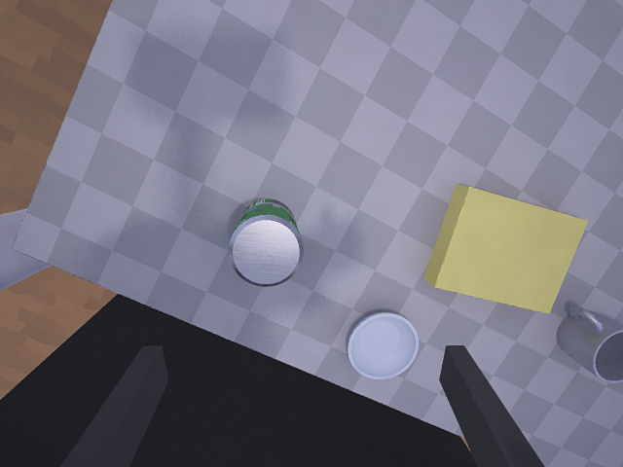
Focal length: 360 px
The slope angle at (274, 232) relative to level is 0°.
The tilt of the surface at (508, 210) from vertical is 90°.
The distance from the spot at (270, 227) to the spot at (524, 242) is 0.321 metres.
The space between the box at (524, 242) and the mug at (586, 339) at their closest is 0.035 metres.
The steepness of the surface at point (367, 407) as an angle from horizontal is 90°.
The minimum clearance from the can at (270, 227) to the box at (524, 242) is 0.179 metres.
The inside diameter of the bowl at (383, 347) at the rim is 0.084 metres.
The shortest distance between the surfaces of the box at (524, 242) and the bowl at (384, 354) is 0.053 metres.
